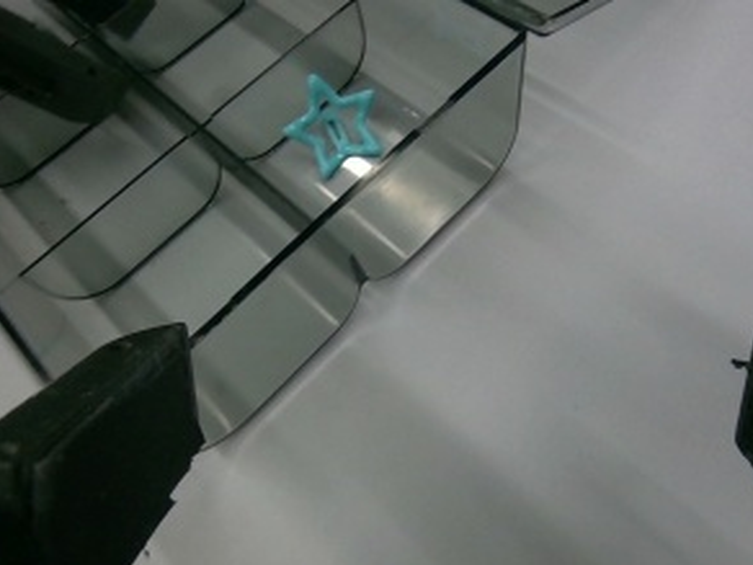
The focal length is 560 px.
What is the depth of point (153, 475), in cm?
7.1
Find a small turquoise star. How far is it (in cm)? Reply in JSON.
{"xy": [326, 104], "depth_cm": 16.7}
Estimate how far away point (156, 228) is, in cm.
16.9
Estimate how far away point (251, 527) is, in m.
0.134
